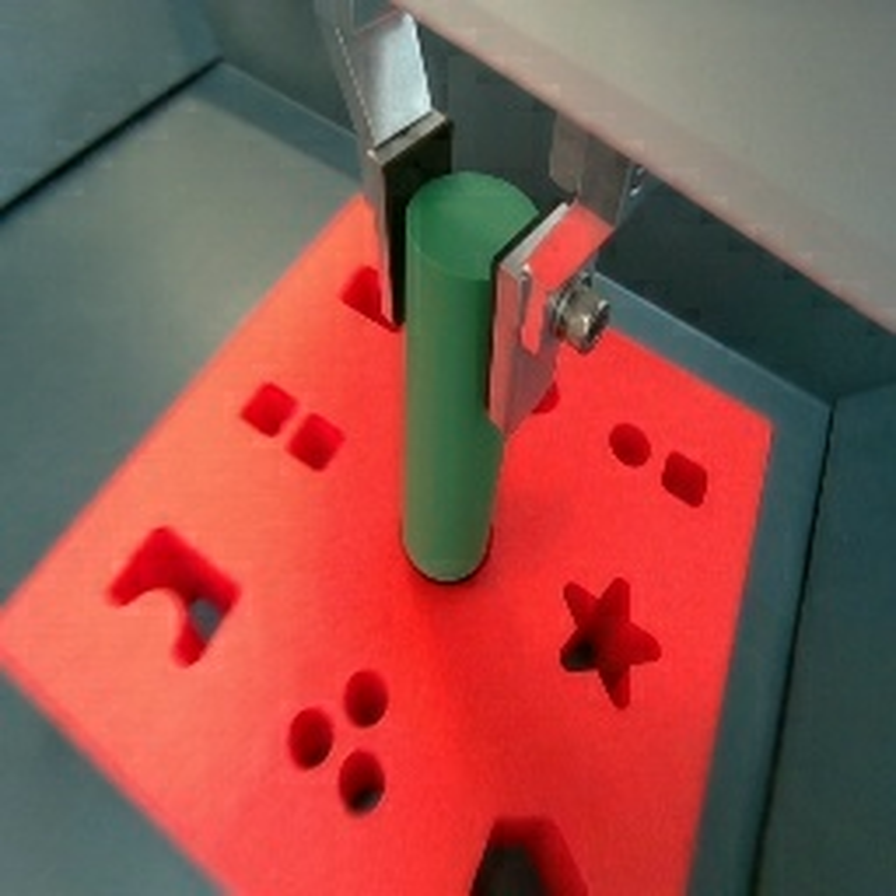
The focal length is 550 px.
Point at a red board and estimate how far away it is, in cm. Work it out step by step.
Location: (351, 719)
Edges: (127, 462), (710, 754)
Apparent span = √((710 - 127)² + (754 - 462)²) = 652 px
Real span ≈ 23.2 cm
Depth = focal length × real span / apparent span = 550 × 23.2 / 652 = 19.6 cm
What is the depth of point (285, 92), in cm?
43.0
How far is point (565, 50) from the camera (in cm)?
7.1
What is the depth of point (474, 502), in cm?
16.9
